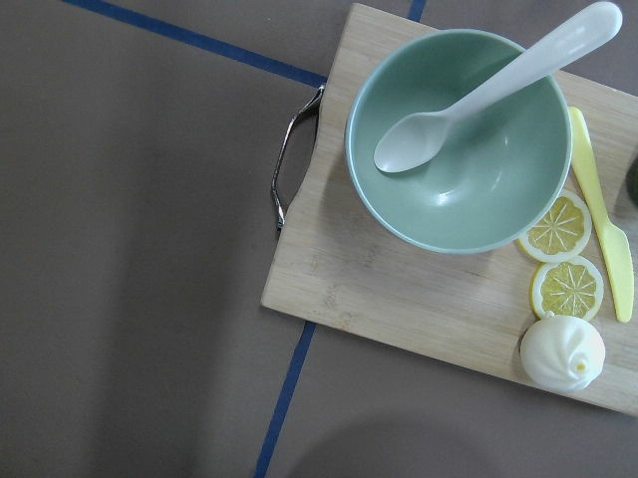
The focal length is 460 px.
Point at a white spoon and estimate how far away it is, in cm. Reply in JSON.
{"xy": [413, 141], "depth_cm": 31.6}
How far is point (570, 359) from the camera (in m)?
0.331
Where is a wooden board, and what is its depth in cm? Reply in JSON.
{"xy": [342, 274], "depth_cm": 35.5}
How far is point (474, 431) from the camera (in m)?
0.376
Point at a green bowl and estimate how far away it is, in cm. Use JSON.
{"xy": [496, 174], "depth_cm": 32.1}
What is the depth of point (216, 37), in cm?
34.9
